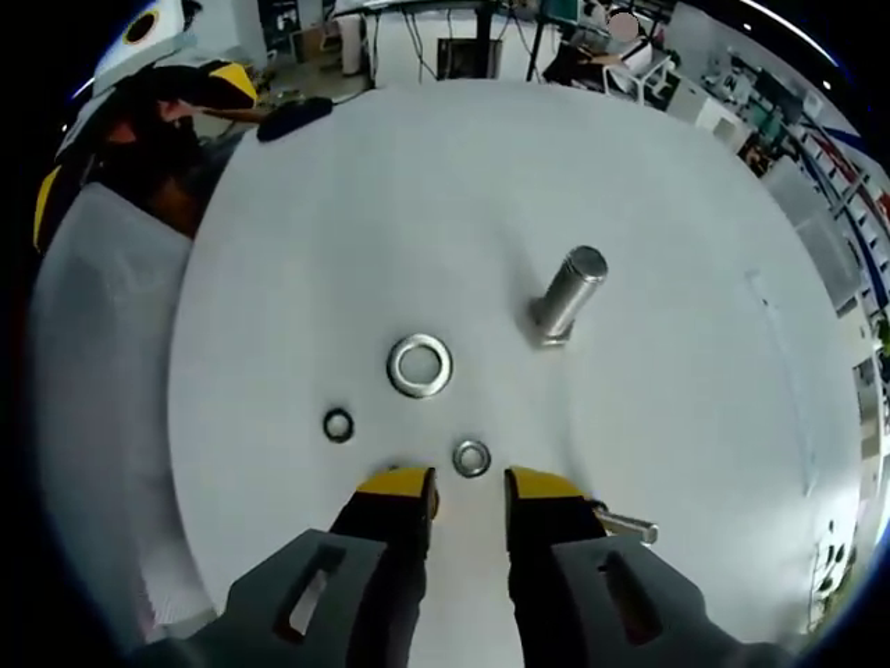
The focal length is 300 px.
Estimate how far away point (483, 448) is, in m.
0.141
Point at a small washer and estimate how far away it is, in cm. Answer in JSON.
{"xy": [467, 448], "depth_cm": 14.1}
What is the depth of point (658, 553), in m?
0.114
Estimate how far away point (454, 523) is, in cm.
12.6
